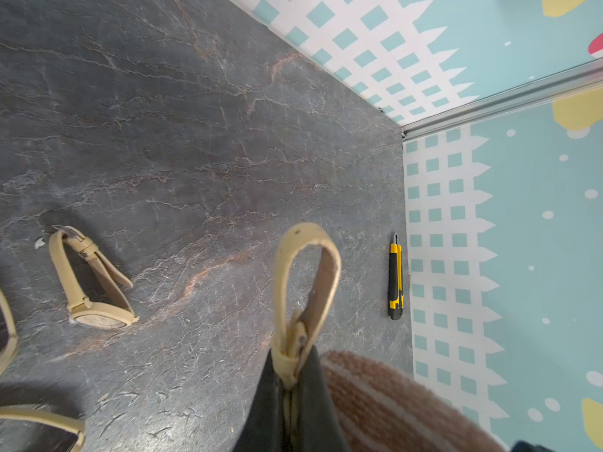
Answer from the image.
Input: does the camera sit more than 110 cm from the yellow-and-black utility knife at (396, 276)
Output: no
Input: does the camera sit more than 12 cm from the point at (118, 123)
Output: yes
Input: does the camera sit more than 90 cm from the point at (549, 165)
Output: no
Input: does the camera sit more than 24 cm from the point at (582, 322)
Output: yes
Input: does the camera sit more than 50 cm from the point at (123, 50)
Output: no
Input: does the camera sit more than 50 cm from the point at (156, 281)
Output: no
